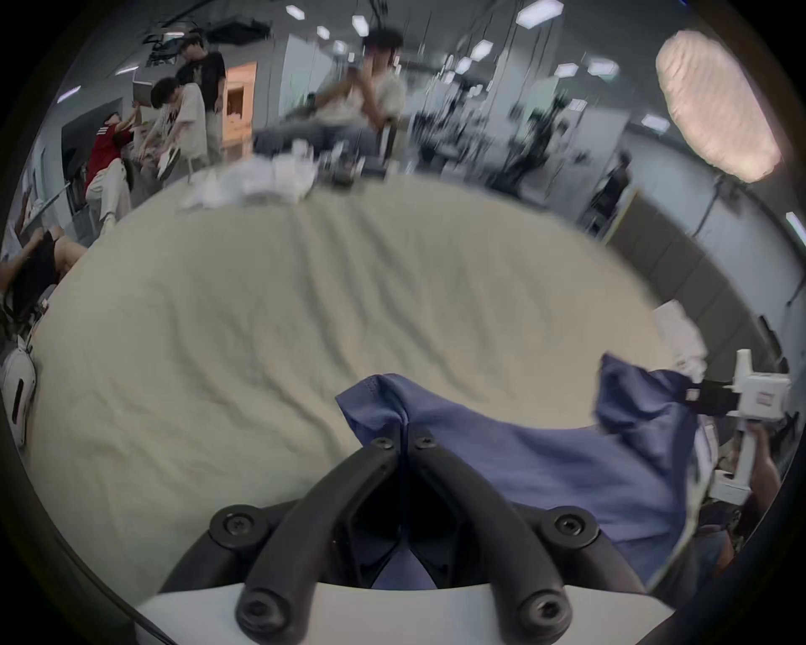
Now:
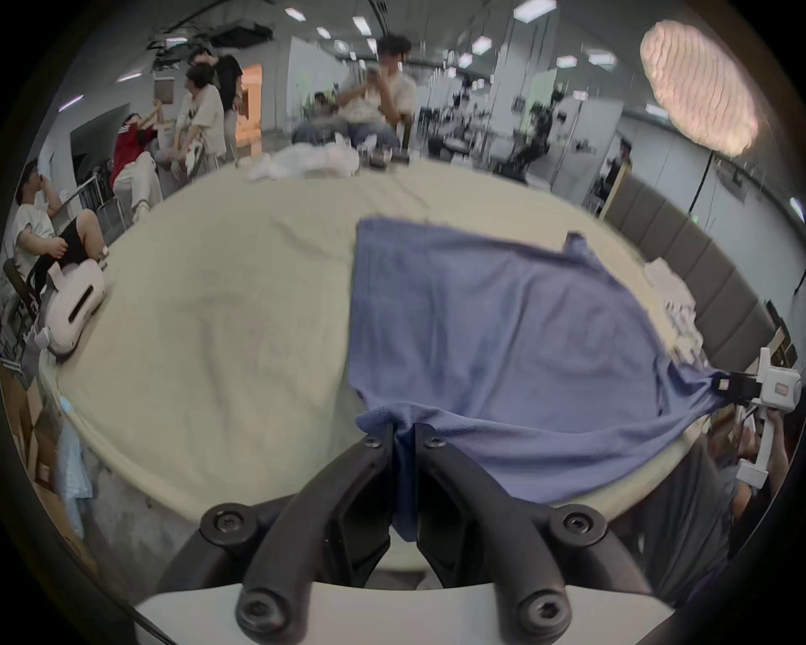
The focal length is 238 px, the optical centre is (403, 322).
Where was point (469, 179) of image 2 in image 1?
[461, 199]
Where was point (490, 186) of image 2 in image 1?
[486, 209]
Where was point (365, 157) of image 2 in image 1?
[328, 171]
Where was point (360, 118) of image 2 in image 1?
[338, 120]
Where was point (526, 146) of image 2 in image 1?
[522, 156]
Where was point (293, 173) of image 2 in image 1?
[231, 199]
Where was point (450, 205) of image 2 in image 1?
[432, 251]
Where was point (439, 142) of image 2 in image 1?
[431, 148]
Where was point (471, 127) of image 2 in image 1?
[465, 134]
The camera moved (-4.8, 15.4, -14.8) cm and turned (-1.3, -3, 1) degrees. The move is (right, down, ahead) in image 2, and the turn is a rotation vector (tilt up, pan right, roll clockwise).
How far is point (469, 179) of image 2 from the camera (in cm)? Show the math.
Same point in image 1: (461, 199)
Lens distortion: too large to triangulate
Depth ≈ 78.0 cm
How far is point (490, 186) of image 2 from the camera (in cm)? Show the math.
Same point in image 1: (486, 209)
Lens distortion: too large to triangulate
Depth ≈ 76.9 cm
